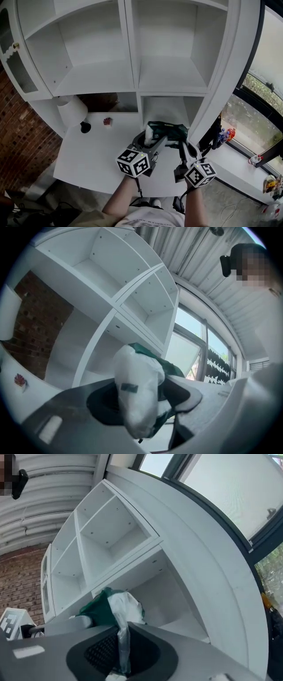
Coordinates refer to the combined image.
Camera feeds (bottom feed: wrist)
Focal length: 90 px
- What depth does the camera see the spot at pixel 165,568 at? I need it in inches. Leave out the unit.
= 16.3
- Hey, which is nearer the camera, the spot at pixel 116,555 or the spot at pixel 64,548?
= spot at pixel 116,555
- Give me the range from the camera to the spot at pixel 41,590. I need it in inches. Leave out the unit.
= 19.7
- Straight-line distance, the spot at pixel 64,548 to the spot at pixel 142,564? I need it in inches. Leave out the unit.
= 33.9
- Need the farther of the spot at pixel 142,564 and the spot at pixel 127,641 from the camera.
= spot at pixel 142,564
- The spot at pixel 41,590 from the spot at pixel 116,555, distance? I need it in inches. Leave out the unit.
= 30.5
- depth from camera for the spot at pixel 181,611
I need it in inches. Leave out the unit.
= 14.8
